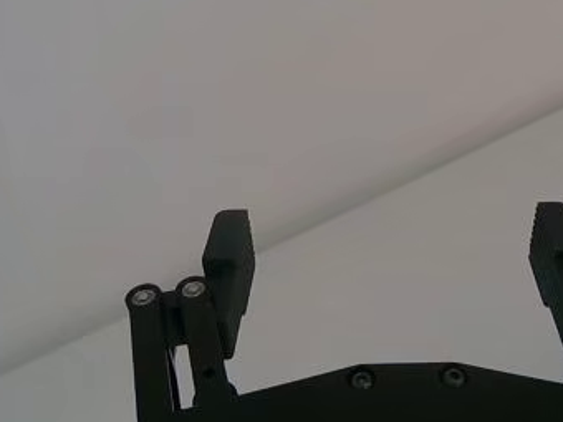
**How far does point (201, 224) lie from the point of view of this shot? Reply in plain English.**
Point (201, 224) appears at a camera distance of 40.1 cm.

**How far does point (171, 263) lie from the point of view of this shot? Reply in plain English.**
Point (171, 263) appears at a camera distance of 40.6 cm.

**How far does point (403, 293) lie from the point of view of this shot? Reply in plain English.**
Point (403, 293) appears at a camera distance of 36.2 cm.

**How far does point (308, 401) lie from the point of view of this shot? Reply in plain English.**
Point (308, 401) appears at a camera distance of 10.4 cm.

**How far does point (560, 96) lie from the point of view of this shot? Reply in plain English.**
Point (560, 96) appears at a camera distance of 47.9 cm.

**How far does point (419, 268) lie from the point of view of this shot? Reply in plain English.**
Point (419, 268) appears at a camera distance of 37.5 cm.

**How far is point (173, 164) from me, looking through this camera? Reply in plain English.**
Point (173, 164) appears at a camera distance of 37.5 cm.

